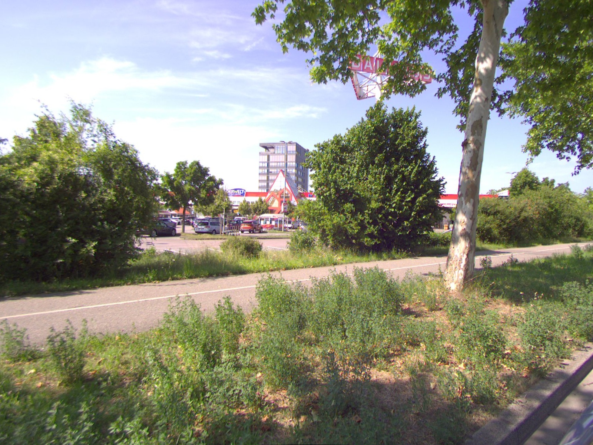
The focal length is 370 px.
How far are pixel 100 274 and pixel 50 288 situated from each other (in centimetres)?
133

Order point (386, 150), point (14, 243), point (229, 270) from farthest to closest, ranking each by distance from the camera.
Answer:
point (386, 150)
point (229, 270)
point (14, 243)

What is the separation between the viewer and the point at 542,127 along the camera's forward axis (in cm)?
1671

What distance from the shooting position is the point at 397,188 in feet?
52.6

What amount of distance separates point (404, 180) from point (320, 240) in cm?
457

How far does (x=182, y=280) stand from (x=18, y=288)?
9.98 ft

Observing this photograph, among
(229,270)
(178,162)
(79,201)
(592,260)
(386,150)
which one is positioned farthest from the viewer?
(178,162)

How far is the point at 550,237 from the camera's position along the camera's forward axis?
32156 millimetres

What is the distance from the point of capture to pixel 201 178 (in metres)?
36.0

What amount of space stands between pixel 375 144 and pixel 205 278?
32.2ft

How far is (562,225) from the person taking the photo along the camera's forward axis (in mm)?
32439

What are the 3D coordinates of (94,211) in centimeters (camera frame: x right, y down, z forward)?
(-465, -26, 868)

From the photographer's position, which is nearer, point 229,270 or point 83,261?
point 83,261

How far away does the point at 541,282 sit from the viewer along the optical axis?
328 inches

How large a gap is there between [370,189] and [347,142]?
2969 mm

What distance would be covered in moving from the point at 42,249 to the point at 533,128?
1952 centimetres

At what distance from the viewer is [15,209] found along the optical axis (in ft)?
25.2

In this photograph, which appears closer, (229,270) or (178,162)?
(229,270)

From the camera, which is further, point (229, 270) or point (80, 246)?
point (229, 270)

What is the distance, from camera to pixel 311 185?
1506cm

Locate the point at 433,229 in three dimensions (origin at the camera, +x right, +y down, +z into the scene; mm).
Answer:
(6412, 301, 17012)

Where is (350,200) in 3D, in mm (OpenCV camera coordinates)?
(2275, -886, 15263)

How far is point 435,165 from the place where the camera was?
1734 cm
